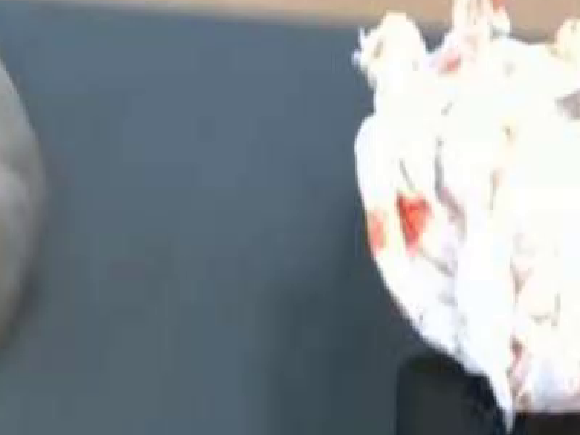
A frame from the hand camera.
Depth reading at the crumpled white tissue seen at [509, 208]?
109 mm
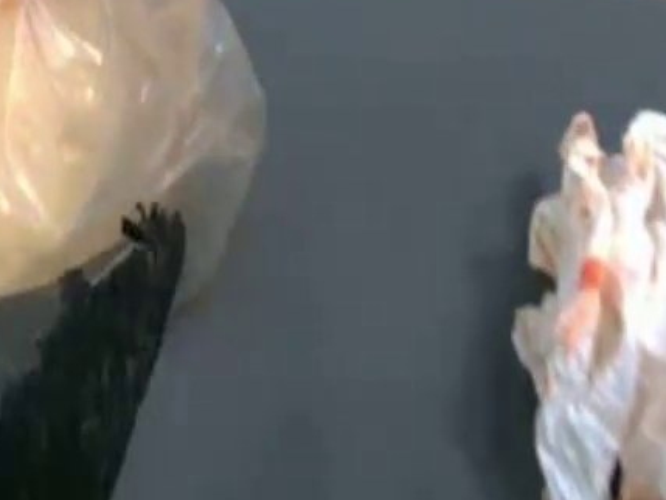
Depth reading at the crumpled tissue seen at [654, 340]?
114 mm
